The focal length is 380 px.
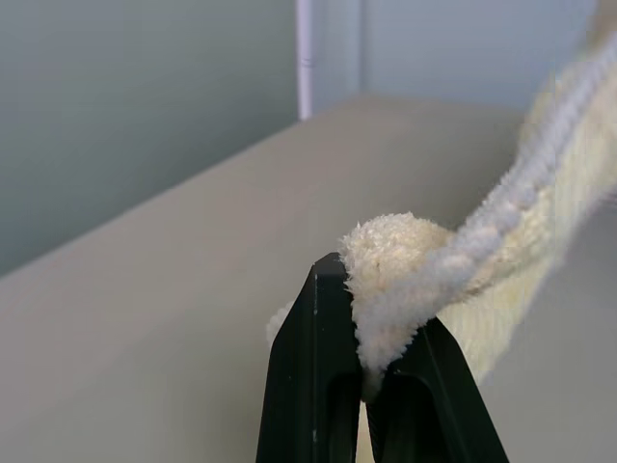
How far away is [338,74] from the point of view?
90.4 centimetres

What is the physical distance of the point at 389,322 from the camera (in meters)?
0.06

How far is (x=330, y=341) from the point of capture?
2.39 inches

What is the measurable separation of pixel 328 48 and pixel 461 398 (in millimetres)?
953

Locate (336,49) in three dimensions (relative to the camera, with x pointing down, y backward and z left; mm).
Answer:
(-431, -881, -61)

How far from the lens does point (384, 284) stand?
0.07m

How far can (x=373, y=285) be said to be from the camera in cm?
6.9

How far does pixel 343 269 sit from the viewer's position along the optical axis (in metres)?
0.07

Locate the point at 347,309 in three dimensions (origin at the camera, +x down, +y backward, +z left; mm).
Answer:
(13, -66, -6)

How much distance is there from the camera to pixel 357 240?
0.08 meters

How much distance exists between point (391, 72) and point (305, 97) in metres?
0.21

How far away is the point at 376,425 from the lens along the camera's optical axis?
0.07 metres

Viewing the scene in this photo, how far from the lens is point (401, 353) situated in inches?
2.38

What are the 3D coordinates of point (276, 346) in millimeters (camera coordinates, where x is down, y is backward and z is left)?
(20, -66, 6)

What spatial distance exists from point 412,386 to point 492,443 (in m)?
0.01
